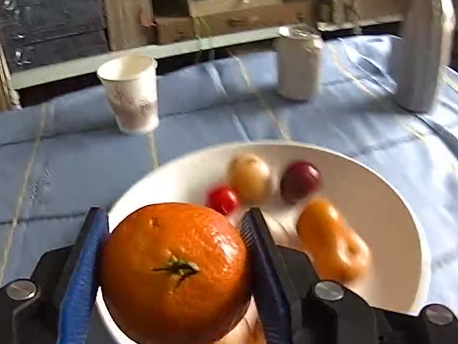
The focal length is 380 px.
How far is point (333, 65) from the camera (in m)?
0.58
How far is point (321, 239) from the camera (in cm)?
25.3
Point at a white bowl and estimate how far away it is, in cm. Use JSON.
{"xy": [409, 231], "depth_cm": 24.8}
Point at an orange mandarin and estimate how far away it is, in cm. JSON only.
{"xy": [178, 277], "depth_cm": 8.9}
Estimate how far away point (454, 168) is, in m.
0.33
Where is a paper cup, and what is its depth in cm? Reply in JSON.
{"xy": [128, 92], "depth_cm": 45.4}
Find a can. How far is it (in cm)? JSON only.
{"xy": [299, 64], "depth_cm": 47.3}
